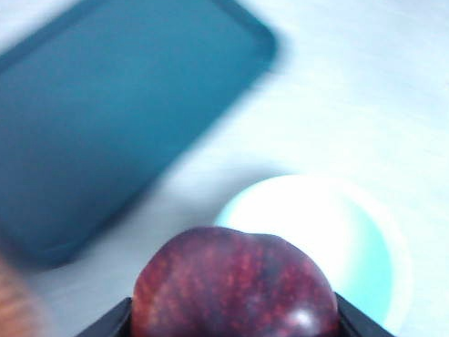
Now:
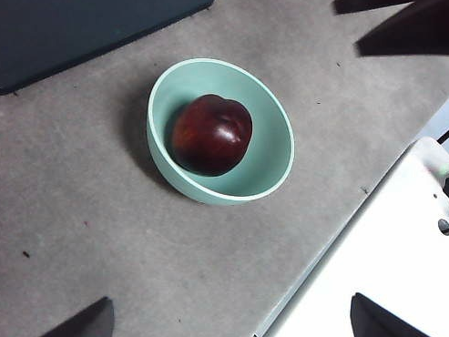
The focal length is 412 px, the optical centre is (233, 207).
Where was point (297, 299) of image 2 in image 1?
out of view
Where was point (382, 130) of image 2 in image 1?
out of view
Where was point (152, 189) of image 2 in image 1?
hidden
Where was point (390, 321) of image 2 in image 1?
on the gripper
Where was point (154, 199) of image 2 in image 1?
out of view
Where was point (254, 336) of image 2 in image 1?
out of view
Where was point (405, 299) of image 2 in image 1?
out of view
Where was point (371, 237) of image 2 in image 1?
out of view
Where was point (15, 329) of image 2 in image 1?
out of view
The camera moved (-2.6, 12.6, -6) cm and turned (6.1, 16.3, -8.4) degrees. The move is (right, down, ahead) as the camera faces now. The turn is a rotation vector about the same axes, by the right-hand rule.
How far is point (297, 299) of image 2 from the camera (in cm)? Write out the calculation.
In image 1: out of view, so can't triangulate
Depth ~ 35.4 cm
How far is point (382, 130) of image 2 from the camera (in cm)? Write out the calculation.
In image 1: out of view, so can't triangulate
Depth ~ 48.3 cm
